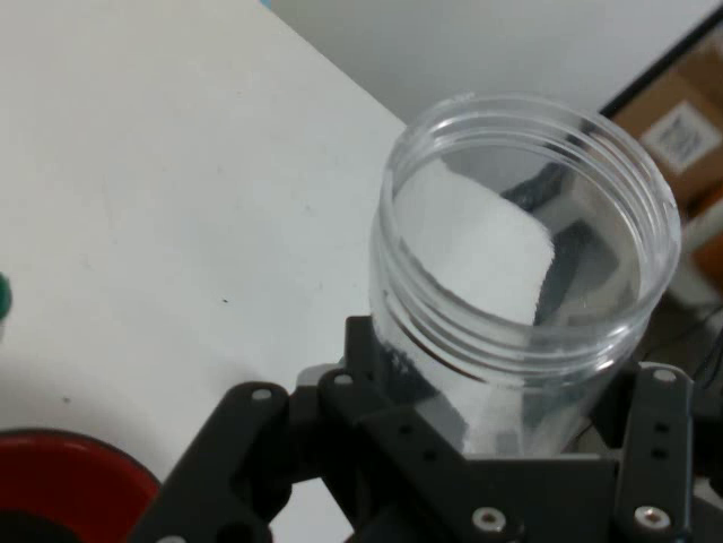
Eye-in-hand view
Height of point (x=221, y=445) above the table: 303 mm
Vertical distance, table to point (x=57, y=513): 18 mm
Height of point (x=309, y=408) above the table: 296 mm
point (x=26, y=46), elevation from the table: 0 mm
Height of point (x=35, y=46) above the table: 0 mm
